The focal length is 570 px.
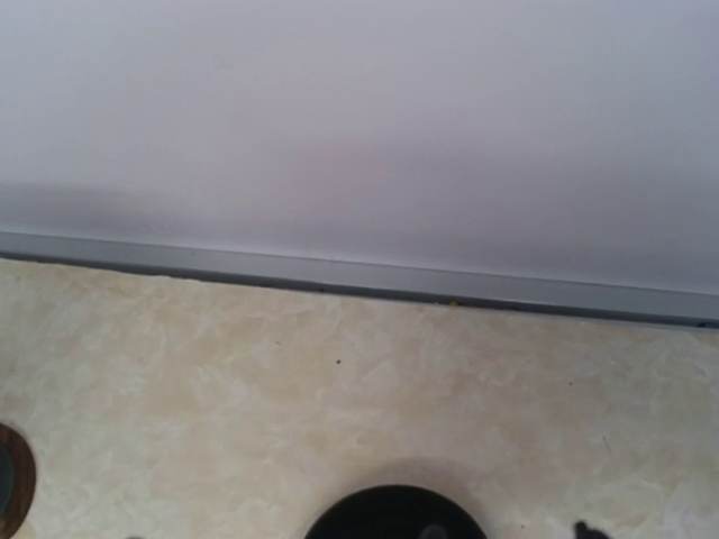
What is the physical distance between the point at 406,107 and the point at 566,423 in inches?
8.61

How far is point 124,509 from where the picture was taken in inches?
12.84

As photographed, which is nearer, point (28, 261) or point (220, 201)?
point (220, 201)

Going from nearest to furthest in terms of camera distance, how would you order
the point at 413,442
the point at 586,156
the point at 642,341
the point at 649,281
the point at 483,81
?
the point at 483,81 → the point at 586,156 → the point at 413,442 → the point at 642,341 → the point at 649,281

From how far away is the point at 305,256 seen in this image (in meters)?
0.44

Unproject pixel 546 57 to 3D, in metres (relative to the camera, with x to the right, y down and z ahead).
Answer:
(0.096, -0.106, 0.267)

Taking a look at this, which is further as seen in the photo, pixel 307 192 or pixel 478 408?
pixel 307 192

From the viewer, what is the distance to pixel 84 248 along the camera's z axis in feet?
1.49

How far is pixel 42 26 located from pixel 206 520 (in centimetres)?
30.5

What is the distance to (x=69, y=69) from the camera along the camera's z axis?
12.30 inches

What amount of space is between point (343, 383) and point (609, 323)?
0.19 metres

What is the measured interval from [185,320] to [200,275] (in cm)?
4.4

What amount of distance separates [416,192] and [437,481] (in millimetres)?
180

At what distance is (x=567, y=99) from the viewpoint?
0.29 m

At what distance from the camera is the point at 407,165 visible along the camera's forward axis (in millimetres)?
345

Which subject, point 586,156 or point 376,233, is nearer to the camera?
point 586,156

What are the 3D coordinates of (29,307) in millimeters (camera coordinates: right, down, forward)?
(-254, 29, 414)

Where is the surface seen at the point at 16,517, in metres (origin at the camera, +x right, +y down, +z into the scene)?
(-0.217, 0.159, 0.319)

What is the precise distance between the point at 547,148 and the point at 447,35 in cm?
9.3

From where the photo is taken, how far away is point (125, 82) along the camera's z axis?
31.7 centimetres

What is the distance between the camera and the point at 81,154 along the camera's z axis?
1.228ft

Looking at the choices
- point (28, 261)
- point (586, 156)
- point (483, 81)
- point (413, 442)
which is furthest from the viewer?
point (28, 261)

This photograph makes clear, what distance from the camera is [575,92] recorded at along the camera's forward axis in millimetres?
281
